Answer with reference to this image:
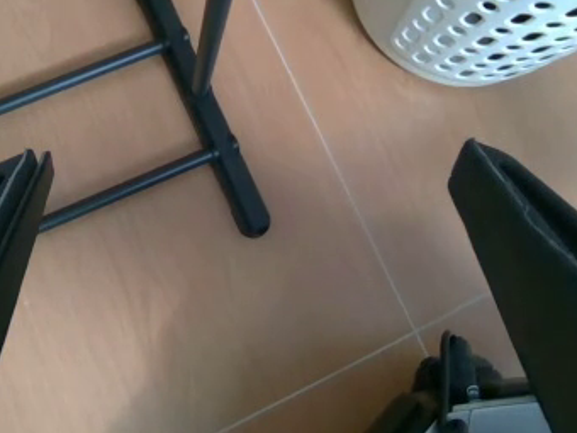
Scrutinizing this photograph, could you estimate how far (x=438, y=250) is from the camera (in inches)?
31.77

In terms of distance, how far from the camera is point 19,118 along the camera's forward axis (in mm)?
691

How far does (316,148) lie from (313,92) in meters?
0.08

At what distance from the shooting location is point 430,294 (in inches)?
31.35

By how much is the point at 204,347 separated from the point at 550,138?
0.58 meters

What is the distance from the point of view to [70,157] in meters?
0.70

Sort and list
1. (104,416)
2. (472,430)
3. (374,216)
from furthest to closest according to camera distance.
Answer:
(374,216), (104,416), (472,430)

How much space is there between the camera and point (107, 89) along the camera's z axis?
0.72m

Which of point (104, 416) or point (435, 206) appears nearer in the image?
point (104, 416)

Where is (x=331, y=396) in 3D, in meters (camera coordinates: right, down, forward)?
(0.052, 0.232, 0.749)

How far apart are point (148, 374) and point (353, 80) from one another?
49.0cm

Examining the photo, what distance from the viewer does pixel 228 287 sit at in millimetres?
733

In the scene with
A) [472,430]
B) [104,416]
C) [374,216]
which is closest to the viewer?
[472,430]

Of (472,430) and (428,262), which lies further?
(428,262)

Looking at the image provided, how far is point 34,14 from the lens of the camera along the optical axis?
70.9 cm

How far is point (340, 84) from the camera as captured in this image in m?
0.80

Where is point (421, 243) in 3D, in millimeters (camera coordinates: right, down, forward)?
(178, 36, 802)

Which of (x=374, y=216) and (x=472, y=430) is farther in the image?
(x=374, y=216)

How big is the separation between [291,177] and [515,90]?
1.201 ft

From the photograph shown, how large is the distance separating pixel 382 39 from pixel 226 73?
218 millimetres

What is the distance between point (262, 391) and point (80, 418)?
0.755 feet

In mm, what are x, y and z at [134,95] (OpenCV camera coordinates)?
(-210, -165, 730)

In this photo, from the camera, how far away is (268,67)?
0.78m
